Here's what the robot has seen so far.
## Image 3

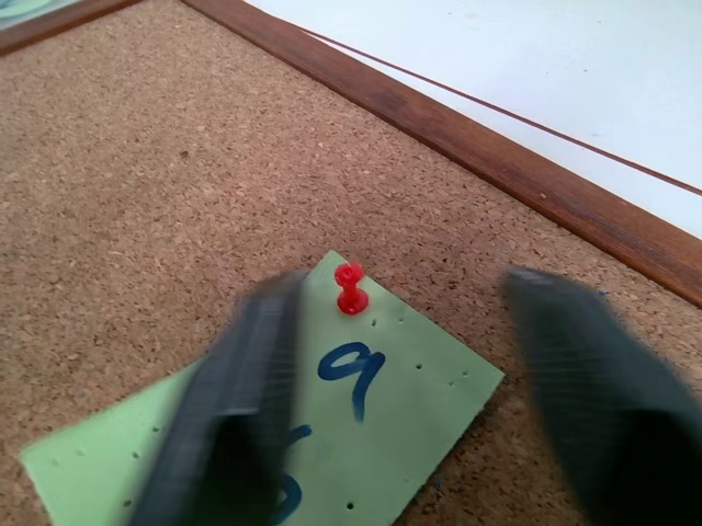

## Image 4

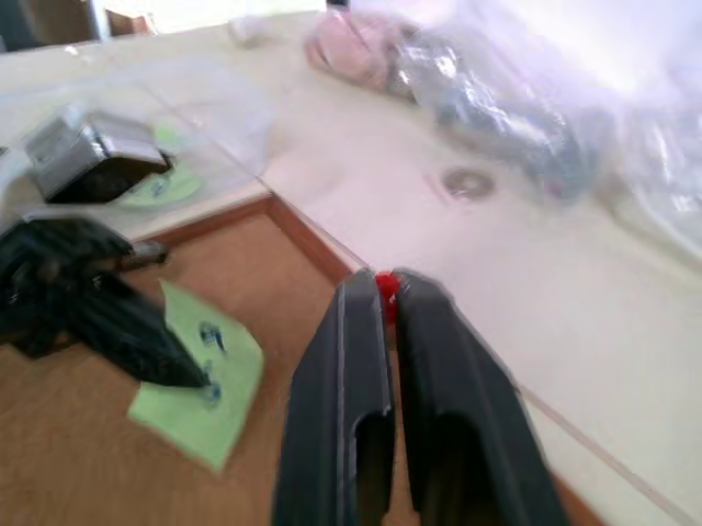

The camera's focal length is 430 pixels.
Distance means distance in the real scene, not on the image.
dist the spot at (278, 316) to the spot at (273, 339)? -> 0.7 in.
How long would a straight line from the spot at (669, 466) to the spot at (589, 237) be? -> 7.6 in.
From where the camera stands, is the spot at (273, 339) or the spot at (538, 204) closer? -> The spot at (273, 339).
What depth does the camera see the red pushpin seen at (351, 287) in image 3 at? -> 3.9 in.
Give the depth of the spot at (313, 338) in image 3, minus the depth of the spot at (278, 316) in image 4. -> -6.8 in.
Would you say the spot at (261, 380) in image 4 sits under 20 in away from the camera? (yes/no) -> Yes.
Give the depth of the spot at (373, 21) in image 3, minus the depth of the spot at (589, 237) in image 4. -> -6.4 in.
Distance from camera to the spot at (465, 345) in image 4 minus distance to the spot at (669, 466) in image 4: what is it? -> -5.9 in.
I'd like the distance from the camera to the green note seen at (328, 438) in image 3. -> 3.4 in.
